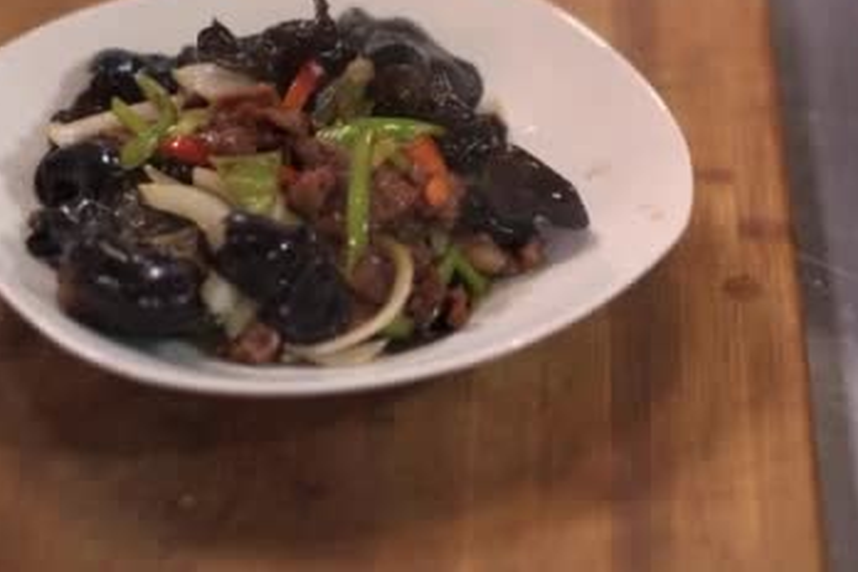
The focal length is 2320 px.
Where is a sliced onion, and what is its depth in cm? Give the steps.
Pixel: (375, 319)
Edge pixels: (319, 358), (410, 252)
Apparent size = sqrt((410 - 319)**2 + (358 - 252)**2) = 140 px
True size ~ 4.2 cm
Depth = focal length * true size / apparent size = 2320 * 4.2 / 140 = 69.6 cm
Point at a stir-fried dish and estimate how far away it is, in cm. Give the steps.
Pixel: (289, 193)
Edge pixels: (38, 198), (570, 188)
Apparent size = sqrt((570 - 38)**2 + (198 - 188)**2) = 532 px
True size ~ 16.6 cm
Depth = focal length * true size / apparent size = 2320 * 16.6 / 532 = 72.4 cm
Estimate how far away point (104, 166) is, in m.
0.725
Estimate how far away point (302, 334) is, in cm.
68.8
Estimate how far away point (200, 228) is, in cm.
70.6
